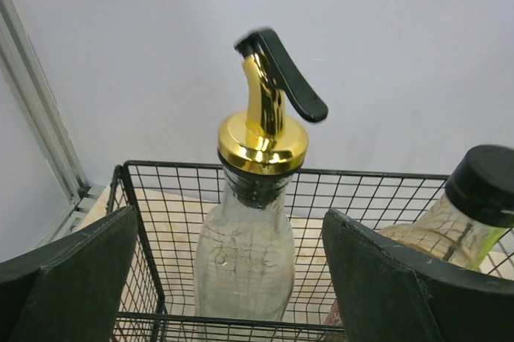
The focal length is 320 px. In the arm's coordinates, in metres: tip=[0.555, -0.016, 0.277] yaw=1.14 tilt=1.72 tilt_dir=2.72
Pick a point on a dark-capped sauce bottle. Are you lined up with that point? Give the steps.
Dark-capped sauce bottle: at (477, 204)
Going straight down, the gripper lands at: (226, 216)
Gap right in the picture ≈ 0.103 m
Gap up in the picture ≈ -0.009 m (measured parallel to the ground, though from here the point appears above the landing spot)
Picture right, in the arm's axes = (cos(yaw), sin(yaw)) = (cos(1.14), sin(1.14)) = (0.418, 0.909)
Picture up, in the arm's axes = (-sin(yaw), cos(yaw)) = (-0.909, 0.418)
Move = gap right × picture right + gap up × picture up = 0.103 × (0.418, 0.909) + (-0.009) × (-0.909, 0.418) = (0.051, 0.090) m
New position = tip + move = (0.555, -0.016) + (0.051, 0.090) = (0.606, 0.074) m
Length of the move = √(0.051² + 0.090²) = 0.103 m
Lined up (within 0.02 m)? 0.103 ≥ 0.02, so no
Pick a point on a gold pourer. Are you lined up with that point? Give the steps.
Gold pourer: at (262, 142)
Going straight down, the gripper lands at: (226, 216)
Gap right in the picture ≈ 0.012 m
Gap up in the picture ≈ -0.005 m (measured parallel to the ground, though from here the point appears above the landing spot)
Picture right, in the arm's axes = (cos(yaw), sin(yaw)) = (cos(1.14), sin(1.14)) = (0.418, 0.909)
Picture up, in the arm's axes = (-sin(yaw), cos(yaw)) = (-0.909, 0.418)
Move = gap right × picture right + gap up × picture up = 0.012 × (0.418, 0.909) + (-0.005) × (-0.909, 0.418) = (0.010, 0.009) m
New position = tip + move = (0.555, -0.016) + (0.010, 0.009) = (0.565, -0.007) m
Length of the move = √(0.010² + 0.009²) = 0.013 m
Lined up (within 0.02 m)? 0.013 < 0.02, so yes
